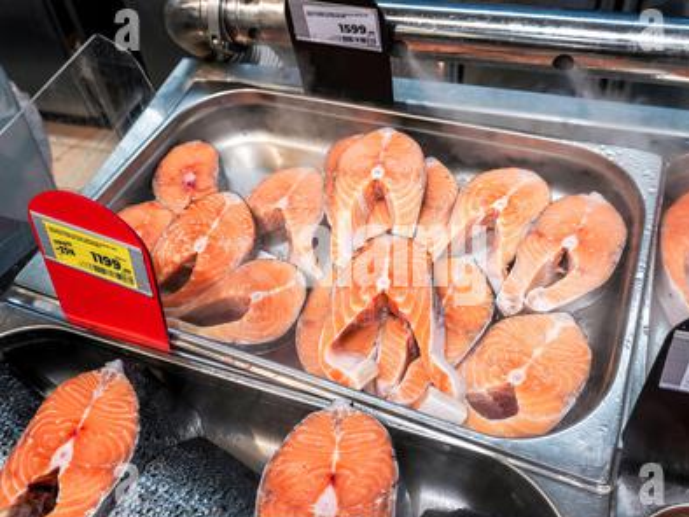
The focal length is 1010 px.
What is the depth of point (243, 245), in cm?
99.8
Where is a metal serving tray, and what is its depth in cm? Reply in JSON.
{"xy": [466, 152], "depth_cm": 105.8}
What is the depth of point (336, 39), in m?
0.98
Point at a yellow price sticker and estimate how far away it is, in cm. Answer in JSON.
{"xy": [91, 254], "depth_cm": 81.0}
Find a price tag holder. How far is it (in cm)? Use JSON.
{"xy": [98, 269], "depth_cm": 82.2}
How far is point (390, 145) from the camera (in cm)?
101.8
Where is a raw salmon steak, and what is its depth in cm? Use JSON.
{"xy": [396, 294], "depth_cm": 90.8}
